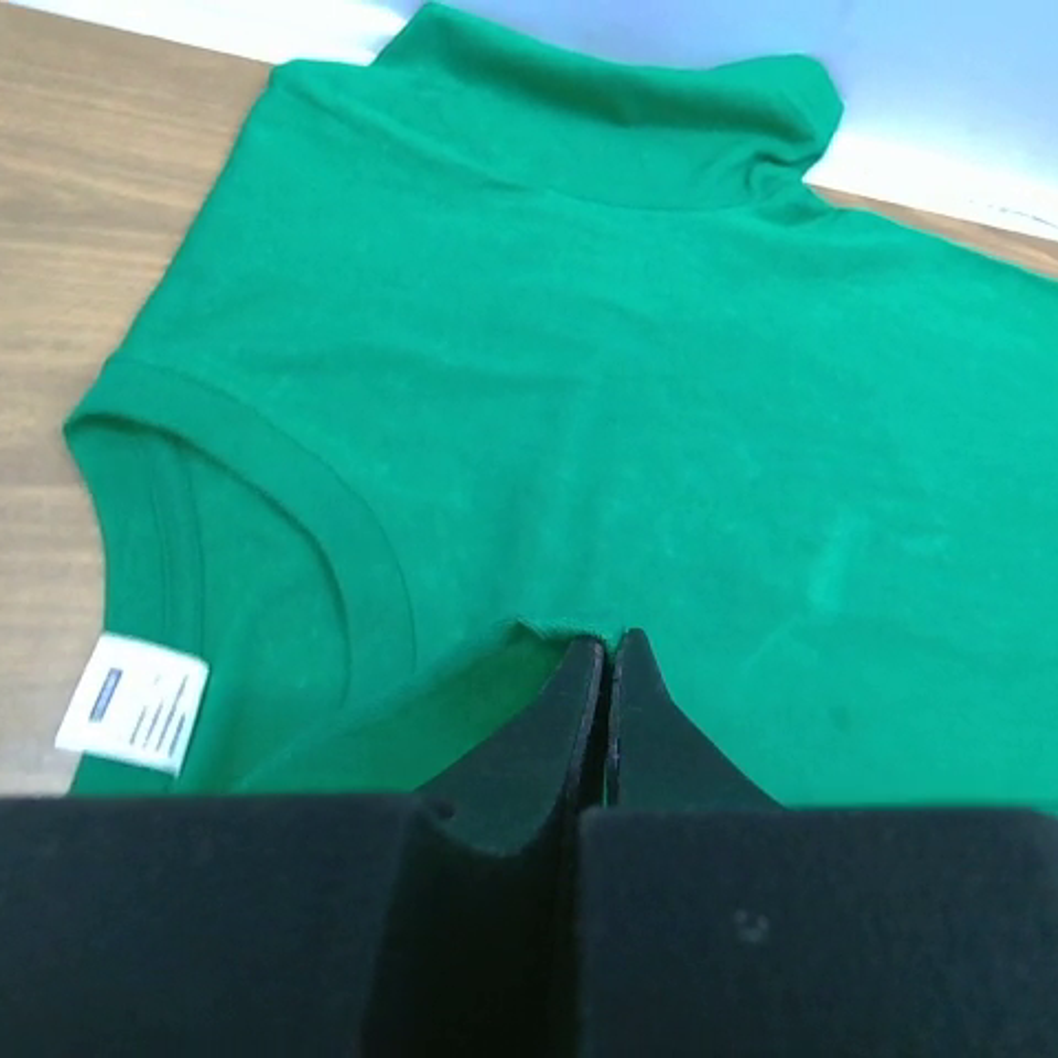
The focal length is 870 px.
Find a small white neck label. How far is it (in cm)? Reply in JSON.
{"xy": [137, 699], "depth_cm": 23.5}
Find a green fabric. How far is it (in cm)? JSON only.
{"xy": [514, 358], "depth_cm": 30.5}
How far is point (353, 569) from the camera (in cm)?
26.9
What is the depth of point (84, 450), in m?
0.255
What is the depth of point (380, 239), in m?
0.301
